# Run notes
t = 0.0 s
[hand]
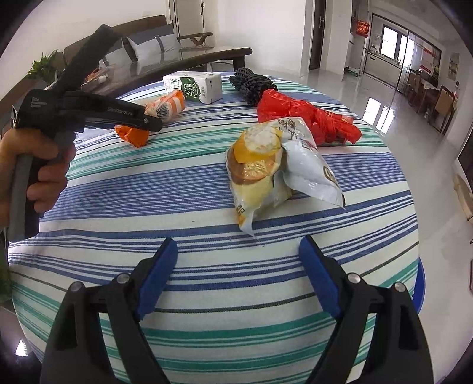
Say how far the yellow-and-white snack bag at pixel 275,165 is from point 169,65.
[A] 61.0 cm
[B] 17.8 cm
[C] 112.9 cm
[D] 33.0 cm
A
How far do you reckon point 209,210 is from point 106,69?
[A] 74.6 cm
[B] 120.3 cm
A
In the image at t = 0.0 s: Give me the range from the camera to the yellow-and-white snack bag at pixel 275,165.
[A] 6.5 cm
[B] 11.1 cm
B
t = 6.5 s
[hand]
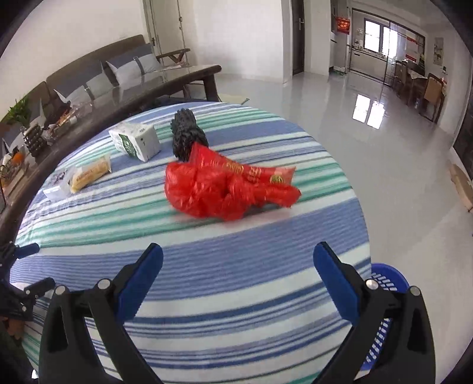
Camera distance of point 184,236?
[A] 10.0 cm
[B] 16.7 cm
B
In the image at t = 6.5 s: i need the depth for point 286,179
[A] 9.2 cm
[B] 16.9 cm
B
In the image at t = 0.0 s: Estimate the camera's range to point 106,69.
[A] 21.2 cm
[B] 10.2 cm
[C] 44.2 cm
C
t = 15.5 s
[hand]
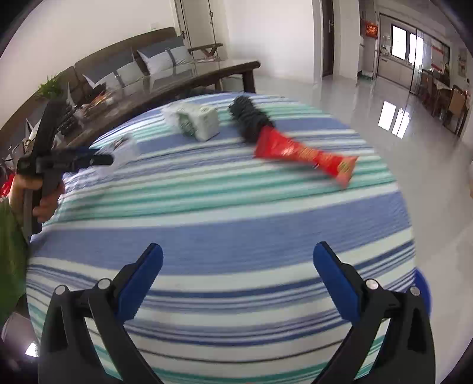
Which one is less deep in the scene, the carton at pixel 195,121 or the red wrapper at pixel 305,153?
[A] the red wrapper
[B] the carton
A
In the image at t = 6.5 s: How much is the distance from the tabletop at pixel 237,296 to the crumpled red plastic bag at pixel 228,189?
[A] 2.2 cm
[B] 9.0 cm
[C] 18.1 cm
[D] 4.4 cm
B
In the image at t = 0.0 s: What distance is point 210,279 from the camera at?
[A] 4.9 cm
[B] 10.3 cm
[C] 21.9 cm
B
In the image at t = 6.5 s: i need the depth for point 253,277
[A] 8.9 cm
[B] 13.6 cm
B
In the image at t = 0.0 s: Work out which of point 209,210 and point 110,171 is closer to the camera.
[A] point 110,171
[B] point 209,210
B
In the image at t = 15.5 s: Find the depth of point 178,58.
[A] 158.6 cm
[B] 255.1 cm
A
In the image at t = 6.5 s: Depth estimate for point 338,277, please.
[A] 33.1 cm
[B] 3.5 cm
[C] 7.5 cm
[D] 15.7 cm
C
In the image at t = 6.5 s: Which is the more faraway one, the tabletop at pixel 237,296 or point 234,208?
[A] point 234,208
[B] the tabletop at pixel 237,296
A
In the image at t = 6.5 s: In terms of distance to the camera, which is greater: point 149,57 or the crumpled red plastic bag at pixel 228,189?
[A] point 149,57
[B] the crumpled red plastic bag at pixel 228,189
A
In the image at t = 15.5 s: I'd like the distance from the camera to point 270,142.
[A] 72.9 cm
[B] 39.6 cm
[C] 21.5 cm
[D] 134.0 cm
C
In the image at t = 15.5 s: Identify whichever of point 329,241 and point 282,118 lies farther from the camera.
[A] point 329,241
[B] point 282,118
B
